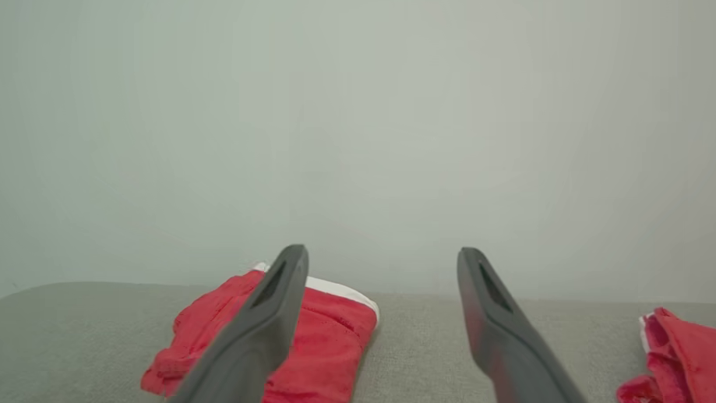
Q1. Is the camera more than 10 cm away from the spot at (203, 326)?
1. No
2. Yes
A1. 2. Yes

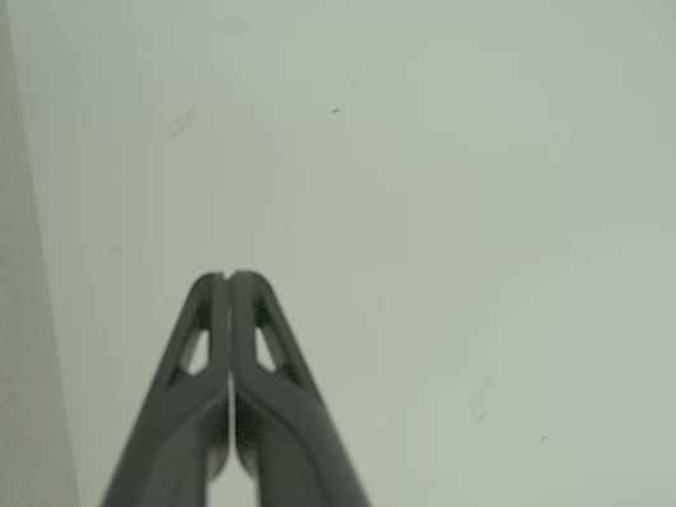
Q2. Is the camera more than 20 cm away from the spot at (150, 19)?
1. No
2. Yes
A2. 2. Yes

